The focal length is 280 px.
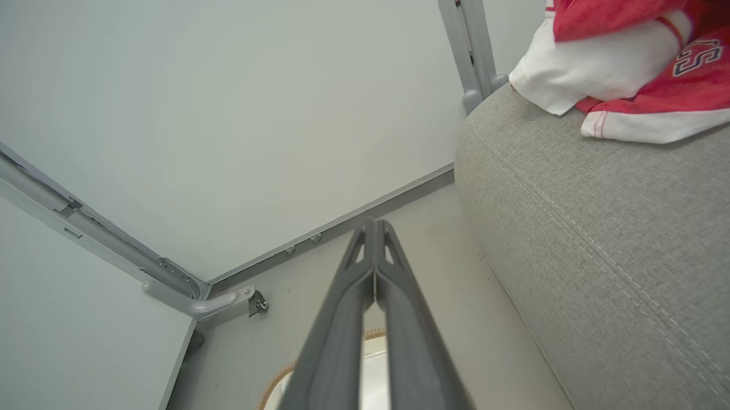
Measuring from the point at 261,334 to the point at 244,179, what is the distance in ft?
1.443

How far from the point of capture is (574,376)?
0.774 ft

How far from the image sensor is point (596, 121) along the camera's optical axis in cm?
22.2

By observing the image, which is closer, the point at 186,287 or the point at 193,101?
the point at 193,101

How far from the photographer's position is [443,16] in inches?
21.31

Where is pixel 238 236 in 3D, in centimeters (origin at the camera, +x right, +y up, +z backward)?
(-38.7, -3.4, -84.3)

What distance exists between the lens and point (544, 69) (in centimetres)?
24.6

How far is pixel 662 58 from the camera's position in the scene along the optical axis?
0.626 feet

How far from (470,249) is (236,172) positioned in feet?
1.988

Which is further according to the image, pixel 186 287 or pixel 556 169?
pixel 186 287

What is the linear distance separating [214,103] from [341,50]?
29.6cm

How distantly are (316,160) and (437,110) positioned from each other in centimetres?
31.6

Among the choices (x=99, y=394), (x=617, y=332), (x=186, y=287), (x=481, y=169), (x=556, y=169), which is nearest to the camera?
(x=617, y=332)

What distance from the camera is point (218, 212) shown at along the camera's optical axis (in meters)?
0.782

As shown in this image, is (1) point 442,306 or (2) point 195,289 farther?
(2) point 195,289

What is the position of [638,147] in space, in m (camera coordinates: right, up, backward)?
(0.206, 0.059, -0.203)

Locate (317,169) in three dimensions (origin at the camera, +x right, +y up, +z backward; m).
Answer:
(-0.126, 0.144, -0.726)

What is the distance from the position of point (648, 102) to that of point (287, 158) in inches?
25.61

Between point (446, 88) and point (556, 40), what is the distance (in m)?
0.423

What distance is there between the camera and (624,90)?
0.214m

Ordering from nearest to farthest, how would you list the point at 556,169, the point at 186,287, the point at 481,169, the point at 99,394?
1. the point at 556,169
2. the point at 481,169
3. the point at 99,394
4. the point at 186,287

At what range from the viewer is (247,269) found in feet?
3.249

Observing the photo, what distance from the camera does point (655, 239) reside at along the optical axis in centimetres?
16.9
